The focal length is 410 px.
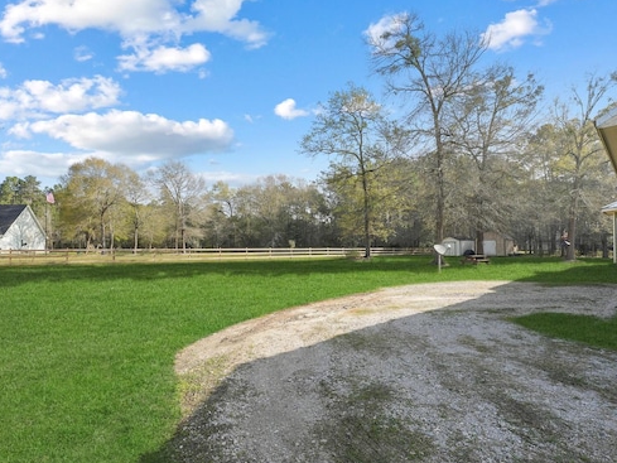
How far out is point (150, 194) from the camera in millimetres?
44105

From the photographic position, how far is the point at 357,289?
1152 cm

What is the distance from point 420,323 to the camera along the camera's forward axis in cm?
677

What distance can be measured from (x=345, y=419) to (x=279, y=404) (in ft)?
2.23

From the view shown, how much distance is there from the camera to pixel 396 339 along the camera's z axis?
575 centimetres

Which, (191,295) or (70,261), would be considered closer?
(191,295)

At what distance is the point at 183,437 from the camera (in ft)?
10.5

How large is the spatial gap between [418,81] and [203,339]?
1639cm

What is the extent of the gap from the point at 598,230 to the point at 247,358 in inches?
1251

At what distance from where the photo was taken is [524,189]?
22.7 m

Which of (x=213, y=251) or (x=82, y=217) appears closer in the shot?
(x=213, y=251)

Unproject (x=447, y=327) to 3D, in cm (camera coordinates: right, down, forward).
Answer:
(220, 153, 644)

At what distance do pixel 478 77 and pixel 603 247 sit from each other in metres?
25.2

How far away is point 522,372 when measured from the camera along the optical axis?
4.28m

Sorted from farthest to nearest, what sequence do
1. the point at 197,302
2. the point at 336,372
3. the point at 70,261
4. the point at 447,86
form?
the point at 70,261
the point at 447,86
the point at 197,302
the point at 336,372

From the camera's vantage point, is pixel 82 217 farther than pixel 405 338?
Yes

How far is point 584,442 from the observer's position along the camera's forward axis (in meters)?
2.86

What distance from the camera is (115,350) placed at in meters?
5.52

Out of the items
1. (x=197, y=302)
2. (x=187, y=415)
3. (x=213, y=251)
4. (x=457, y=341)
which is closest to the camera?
(x=187, y=415)

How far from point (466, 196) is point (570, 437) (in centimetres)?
1671

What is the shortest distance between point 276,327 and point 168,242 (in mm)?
47950

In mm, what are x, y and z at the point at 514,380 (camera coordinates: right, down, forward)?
(2070, 1500, 4055)

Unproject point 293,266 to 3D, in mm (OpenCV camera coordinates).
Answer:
(-711, 1692, 19453)
